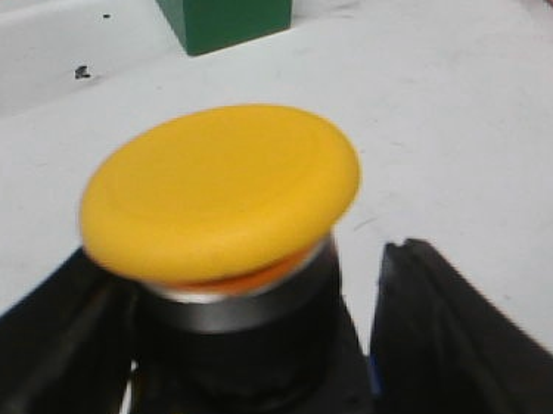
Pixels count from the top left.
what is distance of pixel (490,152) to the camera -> Approximately 10.8 inches.
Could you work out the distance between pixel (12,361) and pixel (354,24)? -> Approximately 10.3 inches.
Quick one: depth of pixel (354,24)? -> Approximately 12.4 inches.
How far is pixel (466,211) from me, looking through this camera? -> Approximately 10.2 inches.
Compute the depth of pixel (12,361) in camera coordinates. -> Approximately 3.2 inches.
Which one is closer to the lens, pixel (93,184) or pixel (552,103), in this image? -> Pixel (93,184).
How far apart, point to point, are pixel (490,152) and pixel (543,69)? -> Approximately 2.1 inches.
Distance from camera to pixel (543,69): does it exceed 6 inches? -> Yes.
